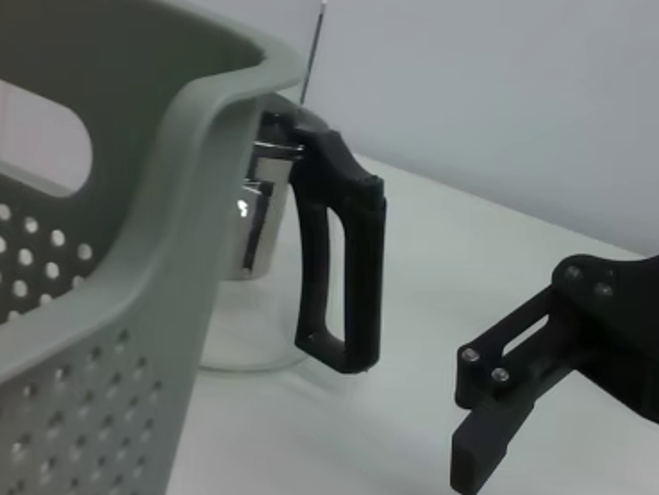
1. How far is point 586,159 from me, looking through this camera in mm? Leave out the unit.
844
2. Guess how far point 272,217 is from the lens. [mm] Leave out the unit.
505
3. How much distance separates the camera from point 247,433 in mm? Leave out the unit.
460
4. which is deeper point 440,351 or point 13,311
point 440,351
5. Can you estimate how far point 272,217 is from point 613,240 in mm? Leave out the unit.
429
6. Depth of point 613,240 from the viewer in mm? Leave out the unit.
853
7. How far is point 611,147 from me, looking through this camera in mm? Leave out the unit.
835
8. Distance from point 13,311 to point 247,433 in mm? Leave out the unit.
157
